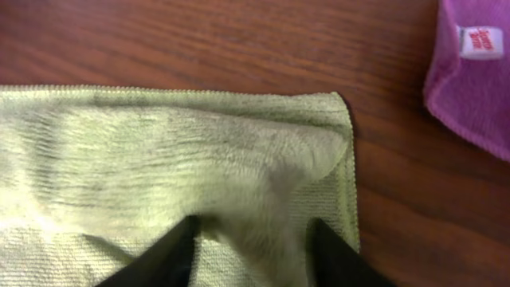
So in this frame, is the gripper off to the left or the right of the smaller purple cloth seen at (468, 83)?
left
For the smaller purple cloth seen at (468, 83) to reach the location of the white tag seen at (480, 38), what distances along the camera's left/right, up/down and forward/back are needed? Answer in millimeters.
right: 5; up: 22; back: 2
